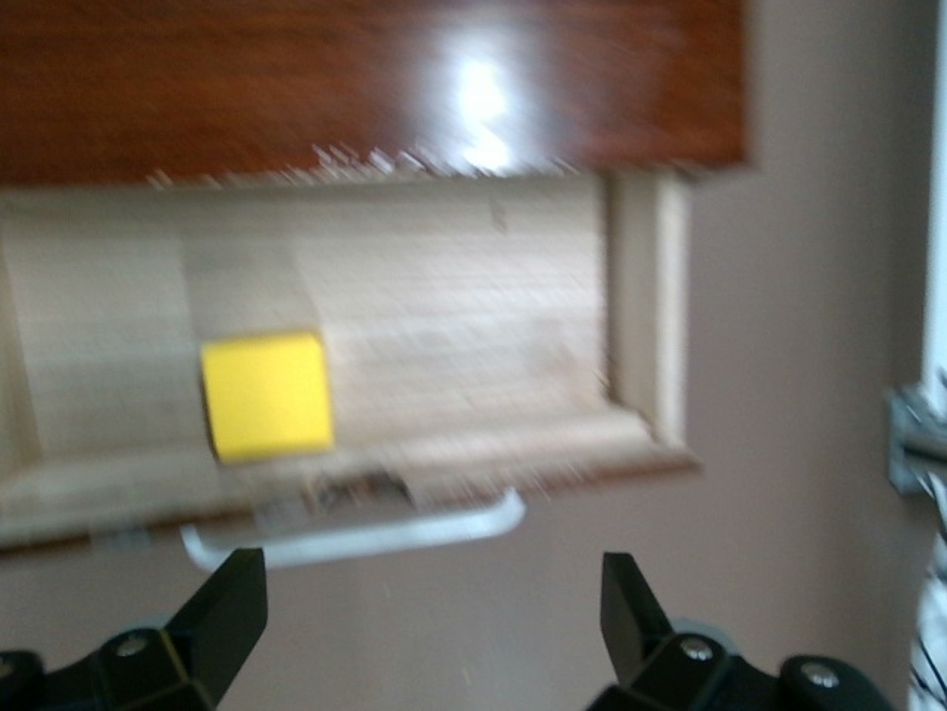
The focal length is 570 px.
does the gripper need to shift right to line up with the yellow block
no
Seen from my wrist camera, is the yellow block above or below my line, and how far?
up: 2.9 centimeters
